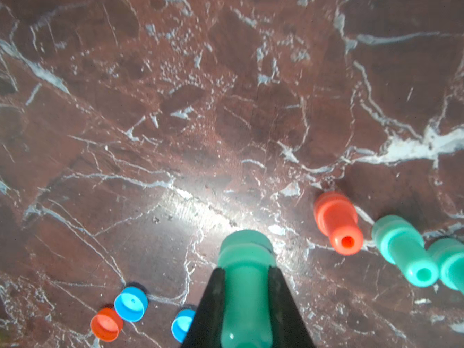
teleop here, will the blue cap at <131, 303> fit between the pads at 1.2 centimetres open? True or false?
false

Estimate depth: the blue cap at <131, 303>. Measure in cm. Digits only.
20.5

